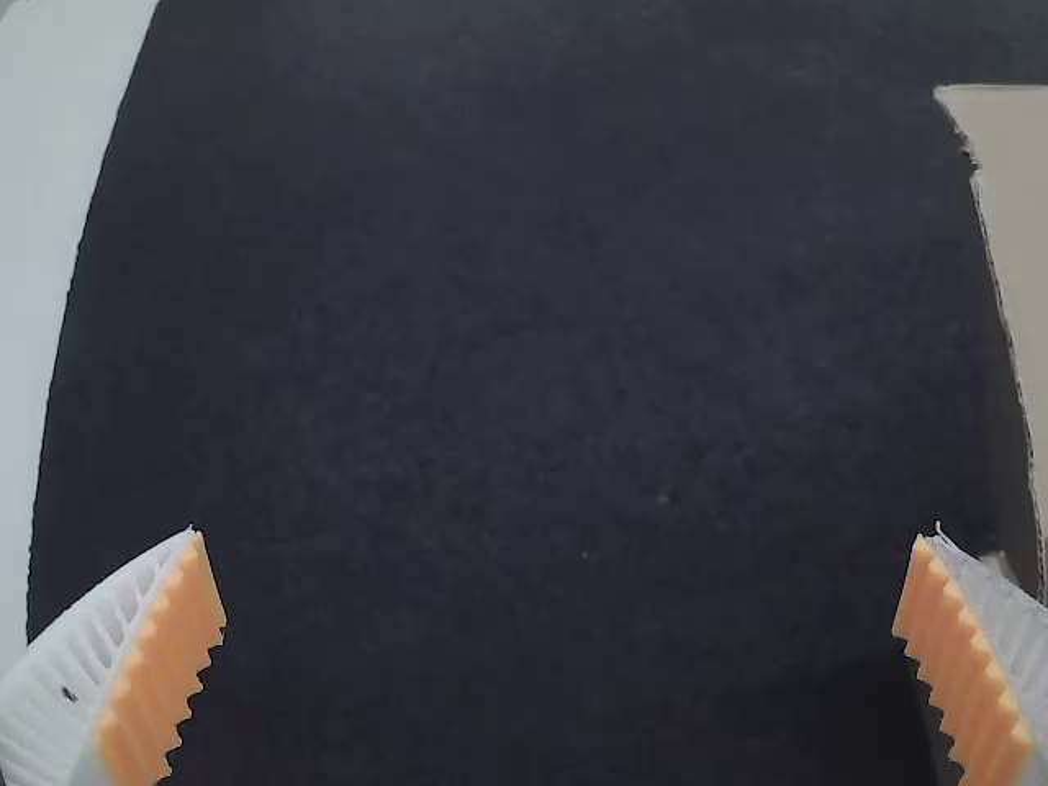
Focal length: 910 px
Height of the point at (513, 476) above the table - 0.0 cm
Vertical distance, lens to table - 30.6 cm
